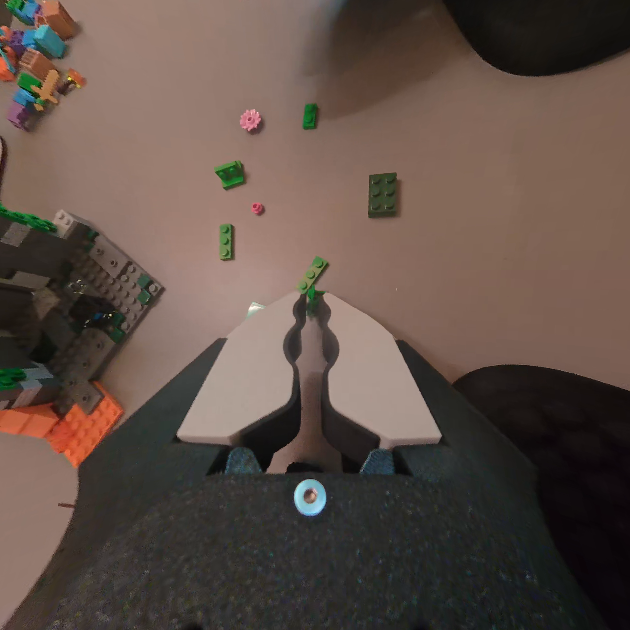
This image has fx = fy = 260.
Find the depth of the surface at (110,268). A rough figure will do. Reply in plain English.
The camera sees the surface at (110,268) at a depth of 19 cm.
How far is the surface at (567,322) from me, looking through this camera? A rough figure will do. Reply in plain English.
Seen from the camera, the surface at (567,322) lies at a depth of 13 cm.
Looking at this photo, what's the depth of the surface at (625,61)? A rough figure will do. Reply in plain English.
From the lens, the surface at (625,61) is about 14 cm away.
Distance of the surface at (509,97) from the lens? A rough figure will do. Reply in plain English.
From the viewpoint of this photo, the surface at (509,97) is 15 cm away.
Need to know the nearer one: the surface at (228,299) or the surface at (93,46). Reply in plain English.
Of the surface at (93,46) and the surface at (228,299), the one nearer the lens is the surface at (228,299).
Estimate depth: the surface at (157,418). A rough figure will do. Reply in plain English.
The surface at (157,418) has a depth from the camera of 7 cm.
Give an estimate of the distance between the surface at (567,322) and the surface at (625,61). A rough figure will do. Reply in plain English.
From the surface at (567,322) to the surface at (625,61) it is 15 cm.
